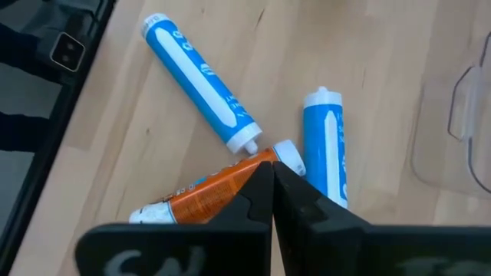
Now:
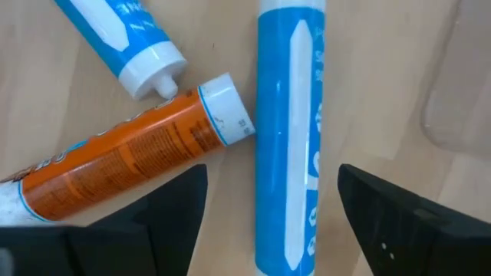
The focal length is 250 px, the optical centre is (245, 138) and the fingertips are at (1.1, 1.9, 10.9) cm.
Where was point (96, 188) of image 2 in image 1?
[212, 205]
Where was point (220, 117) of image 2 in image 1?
[287, 163]
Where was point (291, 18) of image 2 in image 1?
[324, 109]
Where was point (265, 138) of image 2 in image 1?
[312, 176]
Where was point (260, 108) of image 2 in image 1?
[307, 159]
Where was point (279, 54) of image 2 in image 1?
[318, 129]
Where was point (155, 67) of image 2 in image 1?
[249, 136]
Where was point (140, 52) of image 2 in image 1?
[242, 129]
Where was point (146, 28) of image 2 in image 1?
[244, 115]
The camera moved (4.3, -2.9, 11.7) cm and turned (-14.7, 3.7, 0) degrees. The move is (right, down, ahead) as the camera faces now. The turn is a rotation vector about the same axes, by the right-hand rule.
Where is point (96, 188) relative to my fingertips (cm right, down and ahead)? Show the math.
Same point in image 1: (212, 205)
Lens distortion: small
Corrected for the turn = (212, 205) rotated by (14.7, -3.7, 0) degrees = (197, 140)
Shift in x = 197 - 96 = 101 px
Pixels from centre = 197 - 245 = -48 px
Depth = (focal length * move right - pixels from centre * move ahead) / shift = (250 * 4.3 - (-48) * 11.7) / 101 = (1075 - (-561.6)) / 101 = 1636.6 / 101 = 16.2 cm
Right of the camera: about -9.8 cm
Down from the camera: about 3.3 cm
Offset = (right, down, depth) - fingertips = (-9.8, 3.3, 16.2) - (1.1, 1.9, 10.9) = (-10.9, 1.4, 5.3) cm
Between the fingers? no
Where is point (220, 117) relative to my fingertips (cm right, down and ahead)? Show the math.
Same point in image 1: (287, 163)
Lens distortion: small
Corrected for the turn = (287, 163) rotated by (14.7, -3.7, 0) degrees = (271, 98)
Shift in x = 271 - 220 = 51 px
Pixels from centre = 271 - 245 = 26 px
Depth = (focal length * move right - pixels from centre * move ahead) / shift = (250 * 4.3 - 26 * 11.7) / 51 = (1075 - 304.2) / 51 = 770.8 / 51 = 15.1 cm
Right of the camera = (x - centre x) * depth / focal length = (220 - 245) * 15.1 / 250 = -1.5 cm
Down from the camera = (y - centre y) * depth / focal length = (117 - 138) * 15.1 / 250 = -1.3 cm
Offset = (right, down, depth) - fingertips = (-1.5, -1.3, 15.1) - (1.1, 1.9, 10.9) = (-2.6, -3.2, 4.2) cm
Between the fingers? no
